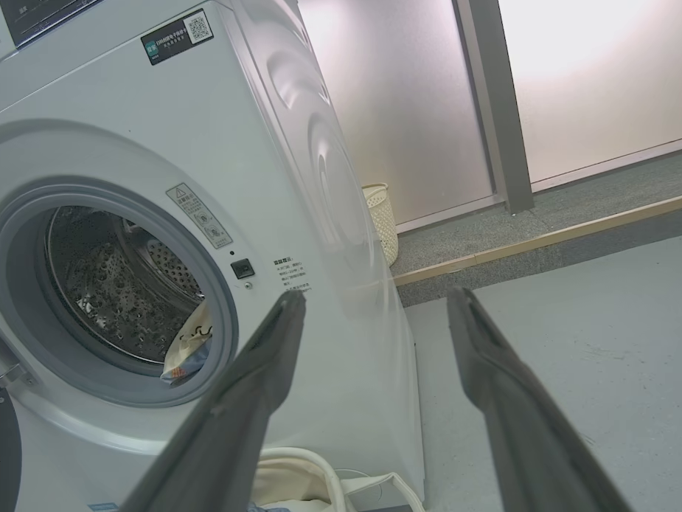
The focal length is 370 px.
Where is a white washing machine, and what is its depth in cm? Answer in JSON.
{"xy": [133, 190], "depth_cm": 40.9}
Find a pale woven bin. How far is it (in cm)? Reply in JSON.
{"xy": [376, 190], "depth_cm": 108.3}
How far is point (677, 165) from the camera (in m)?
1.17
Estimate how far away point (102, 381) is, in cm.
53.8
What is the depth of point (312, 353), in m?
0.46
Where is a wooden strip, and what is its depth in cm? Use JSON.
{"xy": [504, 251], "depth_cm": 109.4}
